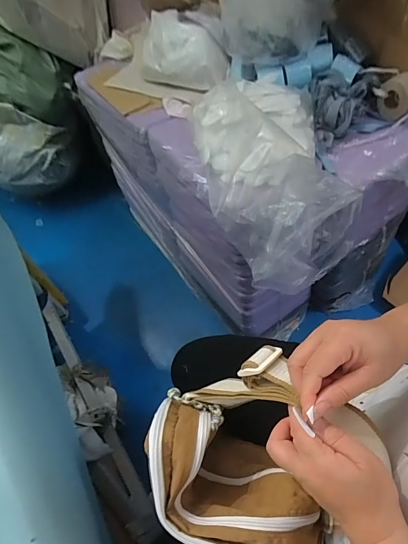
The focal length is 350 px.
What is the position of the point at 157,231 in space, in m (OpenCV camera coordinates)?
(-0.123, -0.090, 1.294)

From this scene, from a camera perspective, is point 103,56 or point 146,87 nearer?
point 146,87

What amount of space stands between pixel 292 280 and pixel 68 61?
1022mm

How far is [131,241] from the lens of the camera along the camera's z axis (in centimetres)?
148.3

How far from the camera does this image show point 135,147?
1.071 metres

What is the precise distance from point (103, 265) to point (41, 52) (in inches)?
23.76

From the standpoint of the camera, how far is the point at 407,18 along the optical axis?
0.817 metres

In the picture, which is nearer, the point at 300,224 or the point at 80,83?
the point at 300,224

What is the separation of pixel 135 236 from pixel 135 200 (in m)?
0.178

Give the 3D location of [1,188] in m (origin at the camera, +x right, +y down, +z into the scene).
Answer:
(-0.674, -0.224, 1.568)

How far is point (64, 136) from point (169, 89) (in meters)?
0.520

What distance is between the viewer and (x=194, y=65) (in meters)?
1.053

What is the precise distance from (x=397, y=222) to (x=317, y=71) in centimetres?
39.5

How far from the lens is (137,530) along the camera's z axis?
0.665 m

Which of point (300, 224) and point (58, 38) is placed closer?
point (300, 224)

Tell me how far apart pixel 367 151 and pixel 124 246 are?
36.87 inches

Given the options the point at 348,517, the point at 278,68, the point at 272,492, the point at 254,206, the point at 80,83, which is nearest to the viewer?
the point at 348,517

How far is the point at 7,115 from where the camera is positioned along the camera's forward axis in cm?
141.2

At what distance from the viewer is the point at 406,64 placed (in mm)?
867

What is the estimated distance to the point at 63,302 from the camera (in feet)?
4.339

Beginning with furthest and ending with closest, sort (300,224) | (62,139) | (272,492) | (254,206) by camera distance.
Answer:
(62,139) > (254,206) > (300,224) > (272,492)

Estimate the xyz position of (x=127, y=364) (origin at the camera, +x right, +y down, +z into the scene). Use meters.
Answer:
(-0.230, 0.323, 1.157)

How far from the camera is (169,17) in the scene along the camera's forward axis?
1113 millimetres
